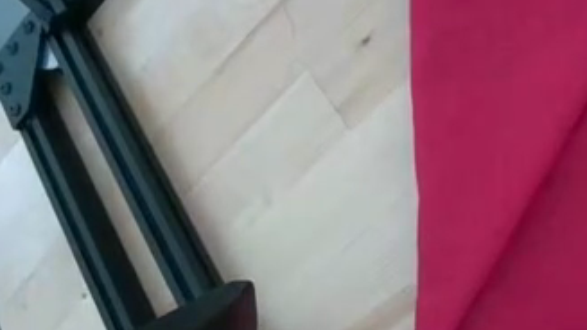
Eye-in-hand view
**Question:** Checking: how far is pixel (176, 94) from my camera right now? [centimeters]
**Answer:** I'd estimate 39.2 centimeters.

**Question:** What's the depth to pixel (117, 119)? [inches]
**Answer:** 15.6 inches from the camera.

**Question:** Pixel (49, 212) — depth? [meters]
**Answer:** Somewhere near 0.452 meters.

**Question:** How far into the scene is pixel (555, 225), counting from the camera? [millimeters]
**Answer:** It's about 231 millimeters away.

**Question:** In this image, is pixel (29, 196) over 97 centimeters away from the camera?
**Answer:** no

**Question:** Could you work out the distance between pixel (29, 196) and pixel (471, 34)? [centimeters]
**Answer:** It comes to 35.3 centimeters.

